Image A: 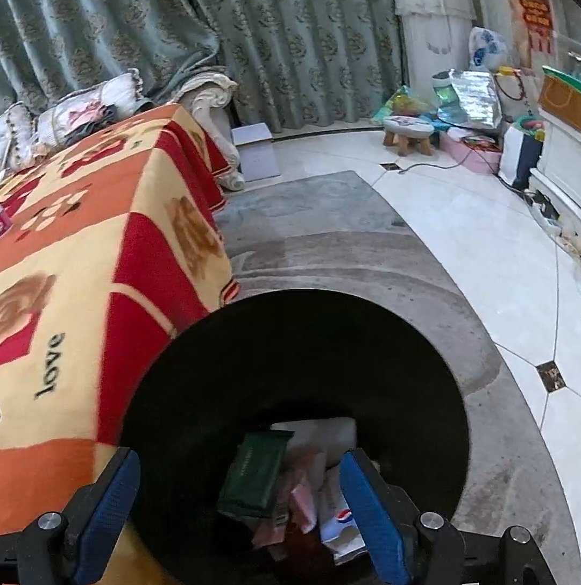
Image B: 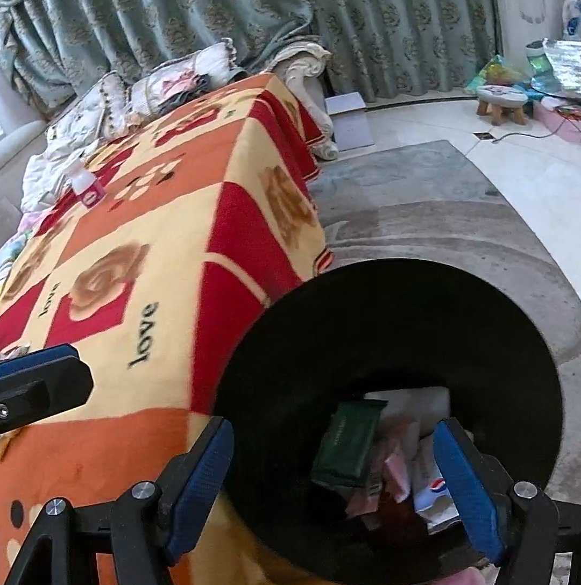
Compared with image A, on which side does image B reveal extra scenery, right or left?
left
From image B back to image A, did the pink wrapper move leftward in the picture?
yes
